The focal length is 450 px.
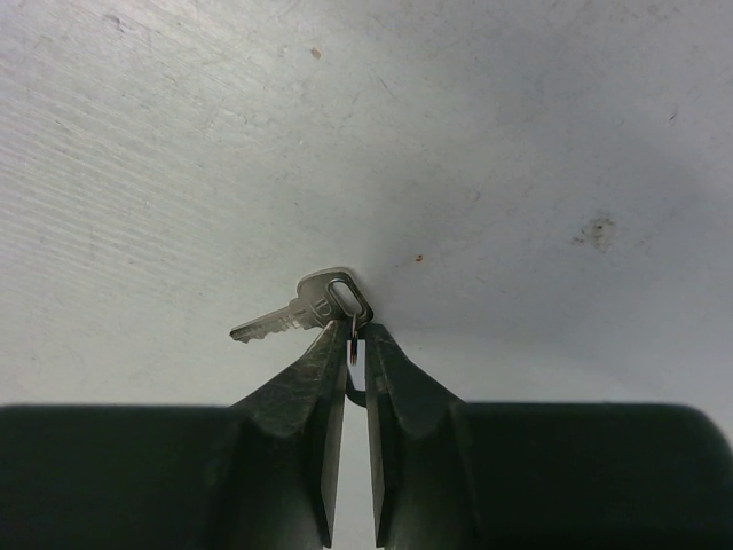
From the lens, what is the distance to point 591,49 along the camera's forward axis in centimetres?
9.9

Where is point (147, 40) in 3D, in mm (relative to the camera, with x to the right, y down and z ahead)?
(-49, -52, 100)

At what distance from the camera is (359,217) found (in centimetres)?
12.9

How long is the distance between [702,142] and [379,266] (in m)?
0.090

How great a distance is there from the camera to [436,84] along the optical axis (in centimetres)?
10.5

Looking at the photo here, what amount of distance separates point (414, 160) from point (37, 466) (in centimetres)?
10.3

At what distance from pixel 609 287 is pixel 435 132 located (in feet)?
0.257

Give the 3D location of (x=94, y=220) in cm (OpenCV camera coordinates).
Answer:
(-8.0, -1.6, 13.3)

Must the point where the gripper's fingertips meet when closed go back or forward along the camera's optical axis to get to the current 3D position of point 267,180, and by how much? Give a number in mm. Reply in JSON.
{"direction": "back", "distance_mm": 27}

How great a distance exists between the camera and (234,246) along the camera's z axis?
13.8 cm

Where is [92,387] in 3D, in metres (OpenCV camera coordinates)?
(-0.115, 0.048, 0.189)

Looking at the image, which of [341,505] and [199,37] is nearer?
[199,37]

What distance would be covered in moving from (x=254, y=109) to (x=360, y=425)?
14.3cm

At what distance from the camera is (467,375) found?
174 millimetres

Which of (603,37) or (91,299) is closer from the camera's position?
(603,37)

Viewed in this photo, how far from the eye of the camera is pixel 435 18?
0.096m

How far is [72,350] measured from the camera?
0.173 metres

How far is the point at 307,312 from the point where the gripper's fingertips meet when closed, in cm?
1.8

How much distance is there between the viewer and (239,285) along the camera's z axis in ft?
0.485

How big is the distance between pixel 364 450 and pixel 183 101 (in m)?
0.170

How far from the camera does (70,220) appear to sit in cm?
13.3

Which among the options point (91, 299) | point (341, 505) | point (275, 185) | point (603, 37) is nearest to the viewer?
point (603, 37)

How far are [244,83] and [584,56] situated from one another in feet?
0.255

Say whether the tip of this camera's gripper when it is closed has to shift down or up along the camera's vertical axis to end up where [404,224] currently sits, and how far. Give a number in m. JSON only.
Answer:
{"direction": "up", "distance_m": 0.033}

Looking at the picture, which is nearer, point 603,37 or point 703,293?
point 603,37

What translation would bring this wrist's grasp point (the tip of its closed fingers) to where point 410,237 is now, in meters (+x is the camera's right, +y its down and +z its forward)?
(0.017, -0.029, -0.016)

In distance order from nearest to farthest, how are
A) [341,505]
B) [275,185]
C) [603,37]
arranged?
[603,37]
[275,185]
[341,505]
